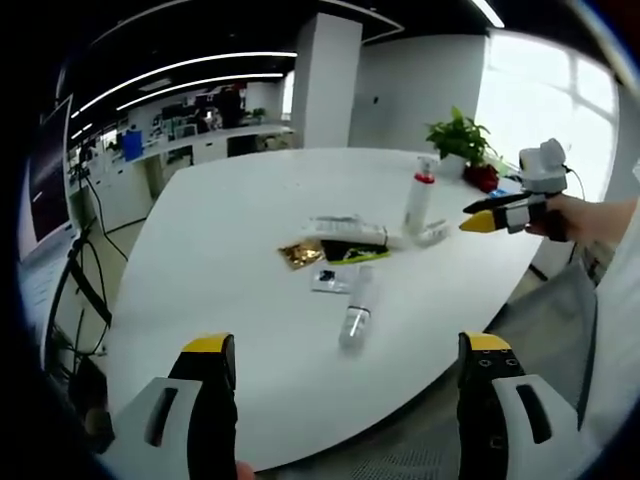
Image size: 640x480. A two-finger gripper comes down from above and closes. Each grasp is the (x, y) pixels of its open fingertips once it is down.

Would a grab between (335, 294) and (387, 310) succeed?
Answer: Yes

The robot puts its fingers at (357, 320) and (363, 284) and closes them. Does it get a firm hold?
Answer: No

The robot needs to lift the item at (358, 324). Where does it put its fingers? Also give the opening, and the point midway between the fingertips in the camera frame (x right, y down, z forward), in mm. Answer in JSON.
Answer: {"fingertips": [[341, 302], [378, 310]], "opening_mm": 50, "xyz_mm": [26, 81, 272]}

